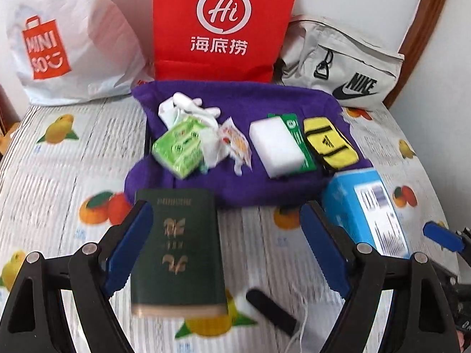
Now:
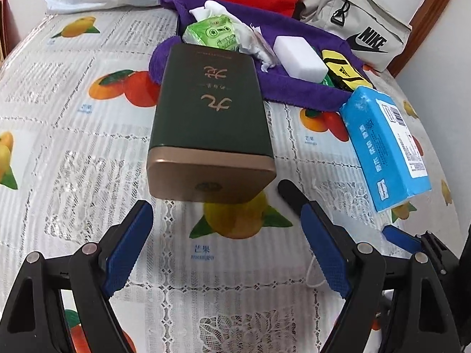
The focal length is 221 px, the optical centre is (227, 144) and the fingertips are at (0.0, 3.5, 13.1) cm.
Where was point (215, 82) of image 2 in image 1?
[174, 239]
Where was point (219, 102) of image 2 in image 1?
[177, 262]
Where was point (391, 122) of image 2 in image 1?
[369, 211]
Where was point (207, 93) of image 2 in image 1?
[167, 253]
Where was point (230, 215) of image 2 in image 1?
[205, 322]
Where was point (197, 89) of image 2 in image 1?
[158, 252]
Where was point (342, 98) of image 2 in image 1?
[320, 187]
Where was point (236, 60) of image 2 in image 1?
[195, 203]
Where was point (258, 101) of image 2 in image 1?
[213, 251]
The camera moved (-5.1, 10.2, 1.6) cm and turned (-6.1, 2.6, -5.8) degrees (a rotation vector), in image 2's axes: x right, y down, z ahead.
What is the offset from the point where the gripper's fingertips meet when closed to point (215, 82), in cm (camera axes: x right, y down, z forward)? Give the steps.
Match in image 1: (174, 239)
Lens distortion: too large to triangulate
Depth by eye ≈ 15.8 cm
Right of the camera ≈ -0.9 cm
Down from the camera ≈ -4.6 cm
From the fingertips = (right, down, depth) − fingertips = (-0.9, -4.6, 15.8) − (0.0, 3.5, 13.1) = (-0.9, -8.1, 2.7) cm
Between the fingers? no
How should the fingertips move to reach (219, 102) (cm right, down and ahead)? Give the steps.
Match in image 1: (177, 262)
Lens distortion: too large to triangulate
Depth by eye ≈ 14.7 cm
Right of the camera = (x − centre x) × depth ÷ focal length = (219 − 227) × 14.7 ÷ 221 = -0.5 cm
Down from the camera = (y − centre y) × depth ÷ focal length = (102 − 144) × 14.7 ÷ 221 = -2.8 cm
From the fingertips = (right, down, depth) − fingertips = (-0.5, -2.8, 14.7) − (0.0, 3.5, 13.1) = (-0.5, -6.3, 1.6) cm
Between the fingers? no
